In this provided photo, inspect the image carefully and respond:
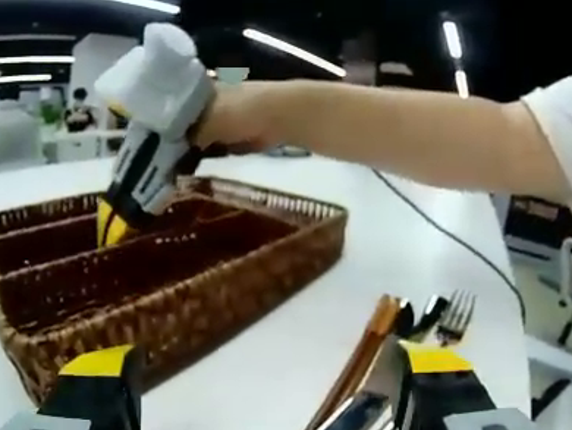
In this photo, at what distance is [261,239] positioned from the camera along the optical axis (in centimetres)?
31.3

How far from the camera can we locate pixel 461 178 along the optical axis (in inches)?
10.33

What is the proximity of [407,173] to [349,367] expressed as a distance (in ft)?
0.606

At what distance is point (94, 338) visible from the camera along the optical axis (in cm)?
11.5

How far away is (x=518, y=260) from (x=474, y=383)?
9.924 ft

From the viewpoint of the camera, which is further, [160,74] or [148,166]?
[148,166]

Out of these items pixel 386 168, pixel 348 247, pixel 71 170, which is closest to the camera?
pixel 386 168

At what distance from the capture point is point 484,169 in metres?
0.249

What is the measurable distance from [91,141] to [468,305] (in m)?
2.744

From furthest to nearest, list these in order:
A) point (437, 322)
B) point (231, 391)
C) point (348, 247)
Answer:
point (348, 247)
point (437, 322)
point (231, 391)

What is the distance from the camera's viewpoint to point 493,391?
0.490 feet

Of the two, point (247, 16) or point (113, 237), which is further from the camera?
point (247, 16)

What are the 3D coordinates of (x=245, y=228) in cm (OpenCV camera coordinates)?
(-4.2, 1.4, 32.1)

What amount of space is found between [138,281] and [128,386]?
0.533 feet

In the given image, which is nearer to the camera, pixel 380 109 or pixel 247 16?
pixel 380 109

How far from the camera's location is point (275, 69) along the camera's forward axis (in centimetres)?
382.0

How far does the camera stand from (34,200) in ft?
1.404

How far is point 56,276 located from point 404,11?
12.998 ft

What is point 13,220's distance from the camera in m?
0.235

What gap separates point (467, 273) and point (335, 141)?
9.04 inches

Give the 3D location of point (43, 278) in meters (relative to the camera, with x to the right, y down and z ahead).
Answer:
(-0.156, 0.041, 0.154)

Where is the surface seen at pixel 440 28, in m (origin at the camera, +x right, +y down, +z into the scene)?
(2.006, -2.301, 3.034)

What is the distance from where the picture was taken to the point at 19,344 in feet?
0.281
